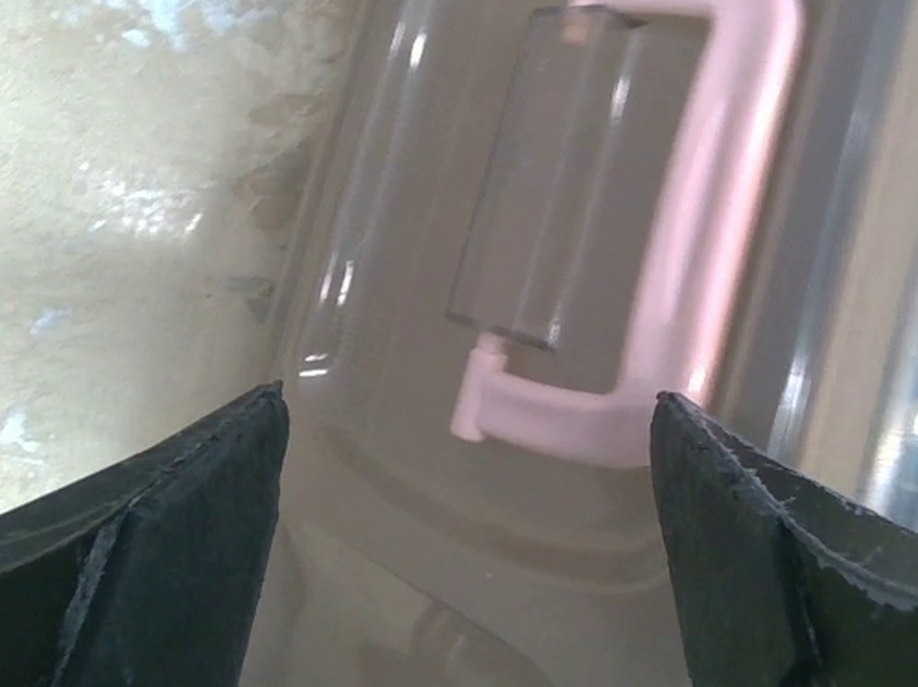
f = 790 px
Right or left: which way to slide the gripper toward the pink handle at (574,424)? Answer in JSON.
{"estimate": "right"}
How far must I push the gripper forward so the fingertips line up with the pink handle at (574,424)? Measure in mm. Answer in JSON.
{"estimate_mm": 8}
